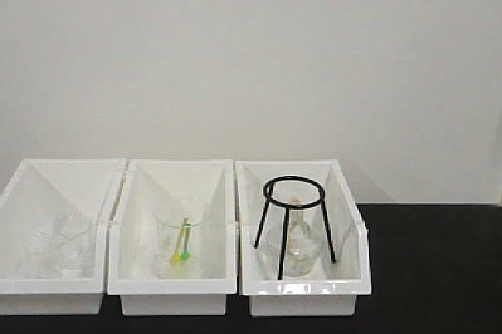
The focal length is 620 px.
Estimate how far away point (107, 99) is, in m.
0.947
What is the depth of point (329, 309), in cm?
77.2
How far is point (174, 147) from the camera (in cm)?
98.5
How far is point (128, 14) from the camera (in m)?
0.893
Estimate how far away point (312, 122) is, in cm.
96.5
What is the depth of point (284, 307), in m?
0.768
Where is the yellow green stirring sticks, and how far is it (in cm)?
(181, 253), 85.6 cm
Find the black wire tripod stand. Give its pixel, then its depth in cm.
(268, 197), 93.3 cm
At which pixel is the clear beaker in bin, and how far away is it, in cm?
(179, 250), 86.1 cm
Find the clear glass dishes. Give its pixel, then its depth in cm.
(62, 251), 86.3 cm
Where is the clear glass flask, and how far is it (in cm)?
(300, 236), 85.1 cm
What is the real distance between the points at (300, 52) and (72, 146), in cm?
38.4
